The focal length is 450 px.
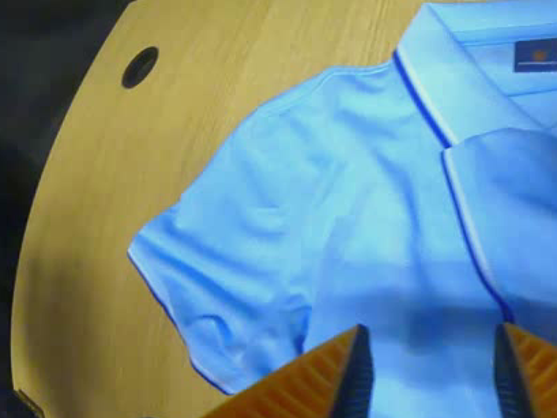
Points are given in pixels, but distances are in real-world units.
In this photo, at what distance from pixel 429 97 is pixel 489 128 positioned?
0.043 m

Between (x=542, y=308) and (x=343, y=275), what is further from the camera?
(x=343, y=275)

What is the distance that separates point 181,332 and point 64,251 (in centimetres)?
21.6

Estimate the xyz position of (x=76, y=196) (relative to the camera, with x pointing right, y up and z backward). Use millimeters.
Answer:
(-215, 6, -424)

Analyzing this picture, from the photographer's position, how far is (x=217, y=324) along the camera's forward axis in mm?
257

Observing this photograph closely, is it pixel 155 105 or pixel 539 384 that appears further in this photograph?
pixel 155 105

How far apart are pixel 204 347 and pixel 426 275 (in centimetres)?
14.7

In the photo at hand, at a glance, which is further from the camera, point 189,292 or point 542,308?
point 189,292

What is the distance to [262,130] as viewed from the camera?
273 mm

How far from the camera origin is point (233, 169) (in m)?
0.284

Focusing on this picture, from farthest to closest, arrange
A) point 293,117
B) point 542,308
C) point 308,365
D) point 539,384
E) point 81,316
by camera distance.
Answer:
point 81,316 > point 293,117 > point 542,308 > point 308,365 > point 539,384

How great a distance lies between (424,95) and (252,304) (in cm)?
16.5

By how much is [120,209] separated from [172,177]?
7.4cm

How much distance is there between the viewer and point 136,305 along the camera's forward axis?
1.084 ft

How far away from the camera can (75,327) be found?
372 millimetres

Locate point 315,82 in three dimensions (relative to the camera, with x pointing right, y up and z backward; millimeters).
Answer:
(20, 88, -260)

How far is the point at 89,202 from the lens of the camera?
1.333 ft

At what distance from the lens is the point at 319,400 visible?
109 mm

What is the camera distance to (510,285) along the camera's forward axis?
16.5 cm

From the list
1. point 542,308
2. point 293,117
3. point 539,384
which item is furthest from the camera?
point 293,117

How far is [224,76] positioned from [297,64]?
7.3 centimetres

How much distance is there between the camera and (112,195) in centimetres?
38.5

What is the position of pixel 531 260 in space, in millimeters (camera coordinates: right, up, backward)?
(104, -28, -161)
